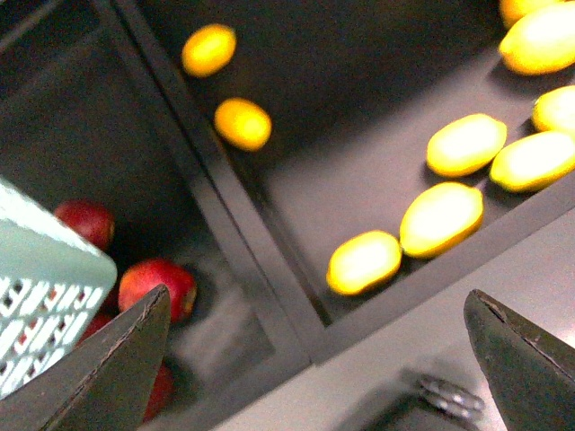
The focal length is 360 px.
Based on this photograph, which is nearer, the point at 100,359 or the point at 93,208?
the point at 100,359

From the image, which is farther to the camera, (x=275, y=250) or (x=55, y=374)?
(x=275, y=250)

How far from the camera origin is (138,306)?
0.086 m

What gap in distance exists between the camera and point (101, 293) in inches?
11.24

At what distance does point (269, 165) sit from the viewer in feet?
1.521

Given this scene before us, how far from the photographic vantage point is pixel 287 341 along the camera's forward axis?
33.5 centimetres

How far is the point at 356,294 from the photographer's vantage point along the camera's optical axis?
358 mm

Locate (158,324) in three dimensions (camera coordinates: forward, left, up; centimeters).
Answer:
(9.0, 3.3, -2.6)

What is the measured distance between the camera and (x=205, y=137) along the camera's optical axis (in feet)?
1.416

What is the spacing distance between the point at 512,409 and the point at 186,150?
41.1 centimetres

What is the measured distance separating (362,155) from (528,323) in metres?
0.371

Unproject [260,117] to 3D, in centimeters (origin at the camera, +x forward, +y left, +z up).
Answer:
(45.7, 3.5, 13.1)

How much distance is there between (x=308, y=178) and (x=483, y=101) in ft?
0.730

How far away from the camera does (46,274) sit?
0.234 meters

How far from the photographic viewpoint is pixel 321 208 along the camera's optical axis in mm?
429

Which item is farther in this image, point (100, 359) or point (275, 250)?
point (275, 250)

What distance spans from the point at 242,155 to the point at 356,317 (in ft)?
0.857

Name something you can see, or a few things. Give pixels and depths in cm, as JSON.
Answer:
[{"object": "dark tray", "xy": [359, 162], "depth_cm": 43.6}, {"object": "basket", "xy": [45, 278], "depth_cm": 23.4}]
